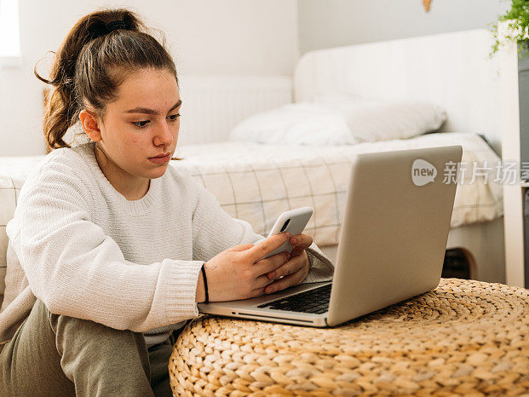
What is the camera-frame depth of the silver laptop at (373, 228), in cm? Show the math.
Opposite edges: (264, 321), (457, 145)
Physical size across the view ≈ 31.0 cm
Apparent size = sqrt((457 - 264)^2 + (321 - 145)^2) = 261 px
Focal length ≈ 690 px
Distance from the camera = focal length * physical size / apparent size = 690 * 31.0 / 261 = 82.0 cm
